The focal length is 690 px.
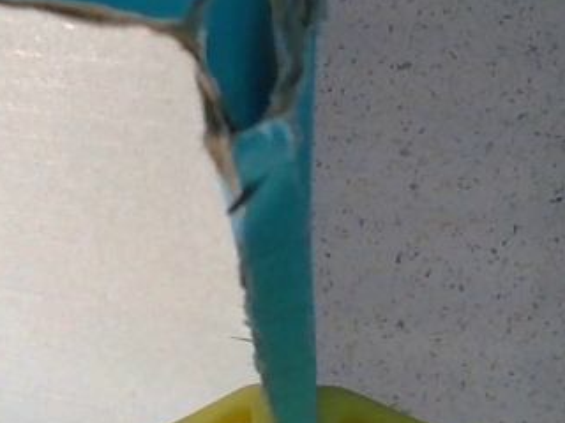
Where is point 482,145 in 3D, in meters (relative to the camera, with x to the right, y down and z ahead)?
(0.101, -0.034, 0.347)

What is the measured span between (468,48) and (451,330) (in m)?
0.143

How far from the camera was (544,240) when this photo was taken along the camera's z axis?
346 mm

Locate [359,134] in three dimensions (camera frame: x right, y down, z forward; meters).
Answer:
(0.038, -0.039, 0.343)

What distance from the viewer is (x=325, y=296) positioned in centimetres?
33.5

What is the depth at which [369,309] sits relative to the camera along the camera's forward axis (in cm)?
33.9

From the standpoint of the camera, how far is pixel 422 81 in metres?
0.347

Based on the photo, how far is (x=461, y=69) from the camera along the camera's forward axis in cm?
34.8

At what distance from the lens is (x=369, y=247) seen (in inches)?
13.42

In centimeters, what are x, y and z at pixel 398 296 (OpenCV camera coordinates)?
(5.7, 4.1, 34.0)

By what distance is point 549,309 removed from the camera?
13.57 inches

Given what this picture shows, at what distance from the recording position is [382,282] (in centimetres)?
34.0

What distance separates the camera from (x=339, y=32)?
346 mm
